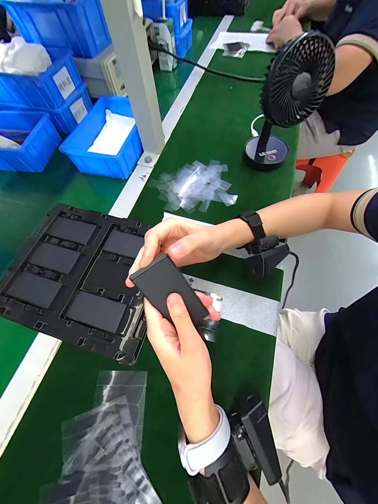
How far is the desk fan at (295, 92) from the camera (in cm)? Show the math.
Edge pixels: (318, 31), (259, 170)
Physical span ≈ 27.1 cm
Span in the image = sqrt((318 - 259)^2 + (170 - 31)^2) = 151 px
Focal length ≈ 190 px
Depth = focal length * physical span / span in the image = 190 * 27.1 / 151 = 34.1 cm
